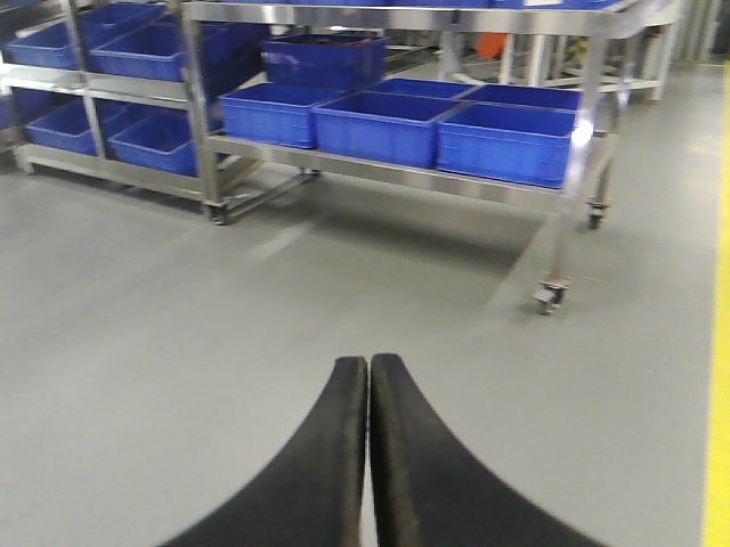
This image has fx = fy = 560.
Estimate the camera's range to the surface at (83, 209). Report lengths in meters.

2.71 meters

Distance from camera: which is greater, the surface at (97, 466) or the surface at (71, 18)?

the surface at (71, 18)

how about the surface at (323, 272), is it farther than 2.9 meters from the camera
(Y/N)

N

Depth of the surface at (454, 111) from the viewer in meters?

2.00 meters

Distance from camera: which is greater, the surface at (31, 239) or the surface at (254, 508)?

the surface at (31, 239)

